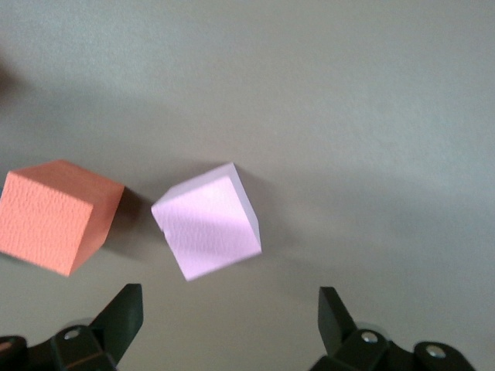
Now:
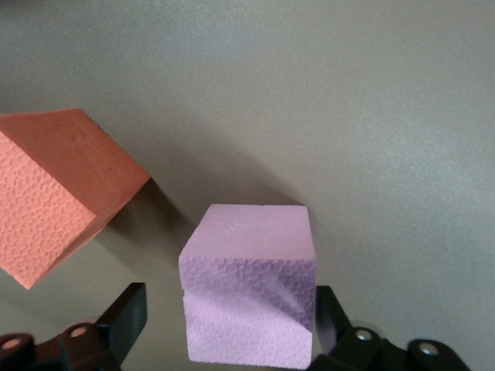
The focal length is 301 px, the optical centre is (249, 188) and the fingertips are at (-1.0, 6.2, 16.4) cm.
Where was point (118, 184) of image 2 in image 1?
[103, 191]
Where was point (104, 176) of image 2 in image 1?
[92, 188]
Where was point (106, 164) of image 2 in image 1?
[91, 182]
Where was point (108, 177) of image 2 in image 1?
[95, 188]
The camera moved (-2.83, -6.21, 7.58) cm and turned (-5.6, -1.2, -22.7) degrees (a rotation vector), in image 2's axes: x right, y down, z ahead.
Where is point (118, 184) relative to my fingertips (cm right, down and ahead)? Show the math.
Same point in image 1: (103, 191)
Lens distortion: small
Without the rotation = (103, 191) rotated by (5.6, 1.2, 22.7) degrees = (125, 107)
Disparity in y = 107 - 184 = -77 px
Pixels from centre = 107 - 188 = -81 px
Depth = (focal length * move down - pixels from centre * move ahead) / disparity = (301 * (-6.21) - (-81) * 7.58) / (-77) = (-1869.21 - (-613.98)) / (-77) = -1255.23 / (-77) = 16.3 cm
Right of the camera = (x - centre x) * depth / focal length = (118 - 249) * 16.3 / 301 = -7.1 cm
Down from the camera = (y - centre y) * depth / focal length = (184 - 188) * 16.3 / 301 = -0.2 cm
From the fingertips = (right, down, depth) - fingertips = (-7.1, -0.2, 16.3) - (-1.0, 6.2, 16.4) = (-6.1, -6.4, -0.1) cm
Would closing now pinch that exact spot? no
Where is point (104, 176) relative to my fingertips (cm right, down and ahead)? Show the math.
Same point in image 1: (92, 188)
Lens distortion: small
Without the rotation = (92, 188) rotated by (5.6, 1.2, 22.7) degrees = (115, 100)
Disparity in y = 100 - 176 = -76 px
Pixels from centre = 100 - 188 = -88 px
Depth = (focal length * move down - pixels from centre * move ahead) / disparity = (301 * (-6.21) - (-88) * 7.58) / (-76) = (-1869.21 - (-667.04)) / (-76) = -1202.17 / (-76) = 15.8 cm
Right of the camera = (x - centre x) * depth / focal length = (104 - 249) * 15.8 / 301 = -7.6 cm
Down from the camera = (y - centre y) * depth / focal length = (176 - 188) * 15.8 / 301 = -0.6 cm
From the fingertips = (right, down, depth) - fingertips = (-7.6, -0.6, 15.8) - (-1.0, 6.2, 16.4) = (-6.6, -6.8, -0.6) cm
Would closing now pinch that exact spot? no
